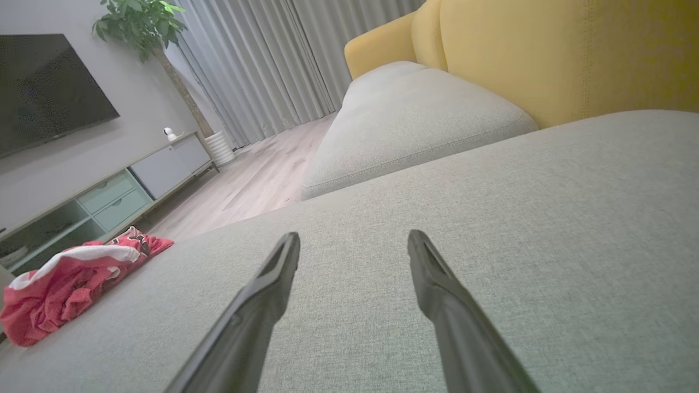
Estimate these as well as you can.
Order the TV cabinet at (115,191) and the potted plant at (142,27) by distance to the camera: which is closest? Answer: The TV cabinet
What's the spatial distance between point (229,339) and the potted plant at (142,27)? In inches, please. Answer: 144.3 in
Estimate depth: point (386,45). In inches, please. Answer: 97.0 in
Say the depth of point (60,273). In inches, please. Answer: 16.7 in
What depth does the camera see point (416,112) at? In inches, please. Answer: 27.3 in
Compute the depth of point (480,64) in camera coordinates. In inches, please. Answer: 34.5 in
